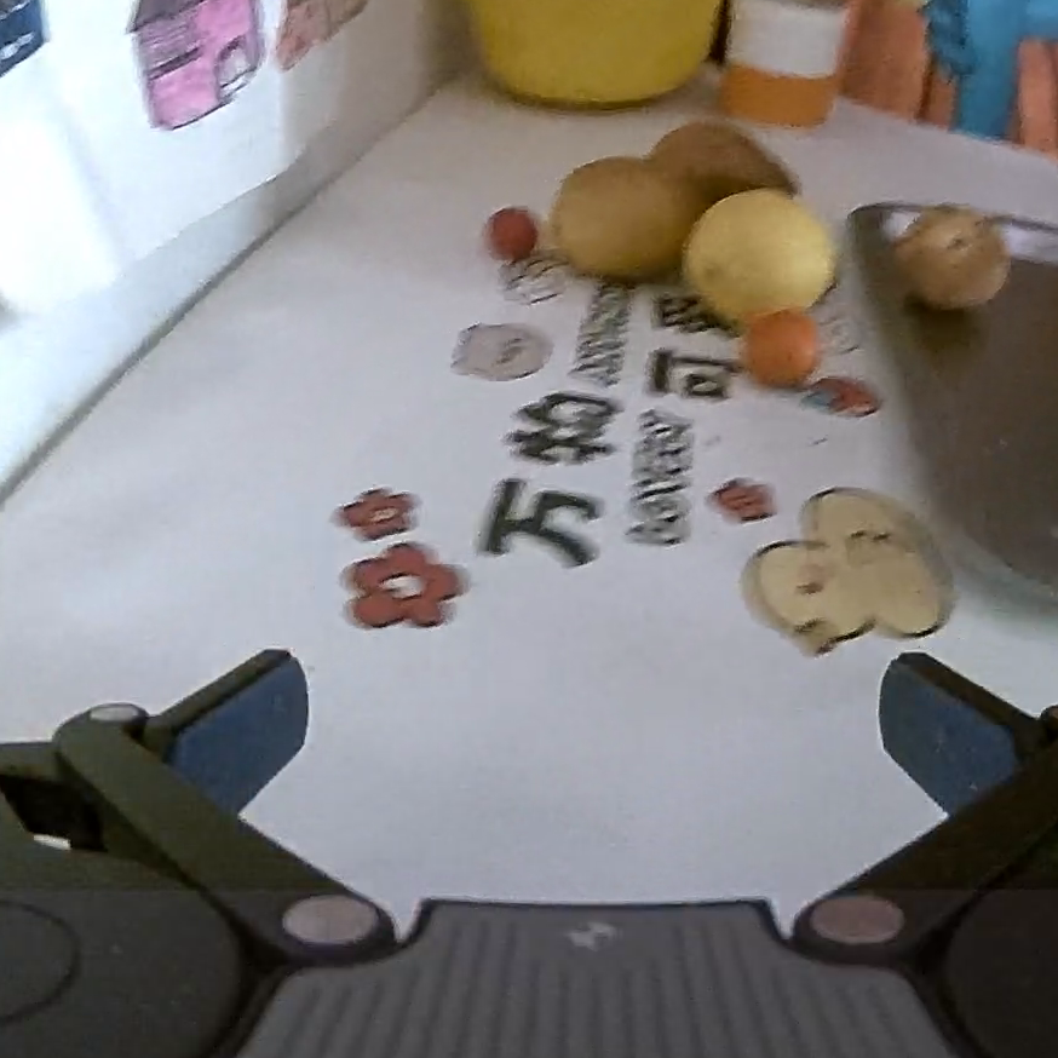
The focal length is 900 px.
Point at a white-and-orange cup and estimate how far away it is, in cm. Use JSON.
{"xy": [783, 41], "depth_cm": 55.0}
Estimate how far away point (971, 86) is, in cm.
87.2
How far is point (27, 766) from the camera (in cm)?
7.6
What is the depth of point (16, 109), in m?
0.212
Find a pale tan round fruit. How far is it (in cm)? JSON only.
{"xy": [757, 248], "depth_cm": 33.2}
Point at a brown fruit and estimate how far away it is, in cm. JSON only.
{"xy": [952, 254], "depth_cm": 37.1}
